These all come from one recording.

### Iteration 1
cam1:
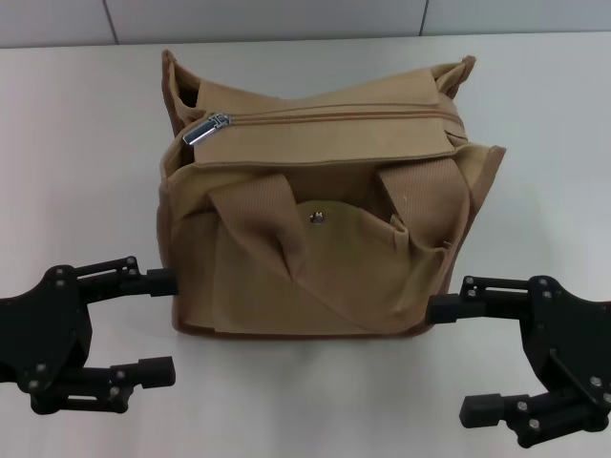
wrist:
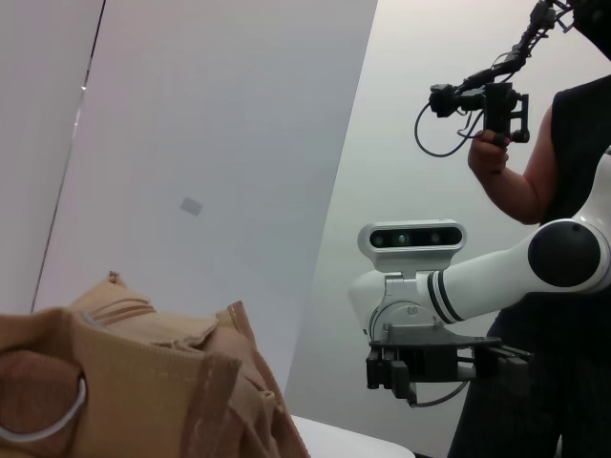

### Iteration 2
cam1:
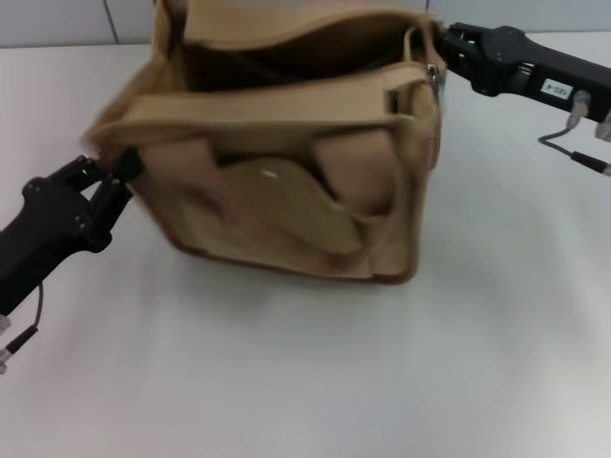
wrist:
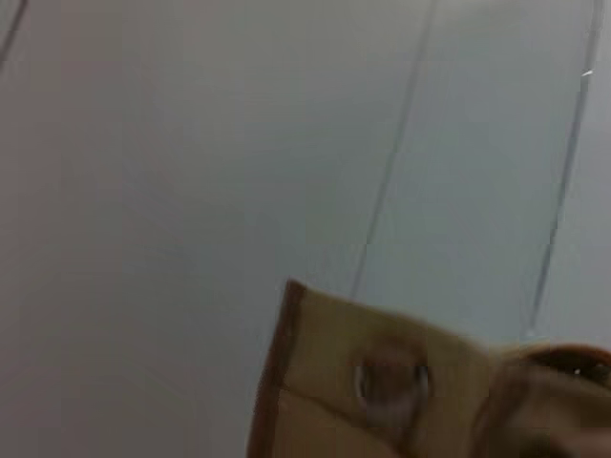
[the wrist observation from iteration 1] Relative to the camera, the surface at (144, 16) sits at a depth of 0.91 metres.
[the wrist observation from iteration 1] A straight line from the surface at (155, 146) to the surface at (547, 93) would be 1.68 metres long.
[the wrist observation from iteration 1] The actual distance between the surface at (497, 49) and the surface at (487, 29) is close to 0.08 metres.
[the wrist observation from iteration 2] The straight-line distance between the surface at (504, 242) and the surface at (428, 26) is 0.36 metres.
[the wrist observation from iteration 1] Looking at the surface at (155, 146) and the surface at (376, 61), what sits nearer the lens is the surface at (155, 146).
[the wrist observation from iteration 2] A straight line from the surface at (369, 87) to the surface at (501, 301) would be 0.43 metres long.
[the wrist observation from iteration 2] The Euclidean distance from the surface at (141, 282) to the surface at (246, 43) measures 0.24 metres.
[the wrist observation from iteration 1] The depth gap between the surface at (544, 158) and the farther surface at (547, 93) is 1.09 metres.
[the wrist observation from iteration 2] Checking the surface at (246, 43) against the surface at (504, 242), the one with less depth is the surface at (246, 43).
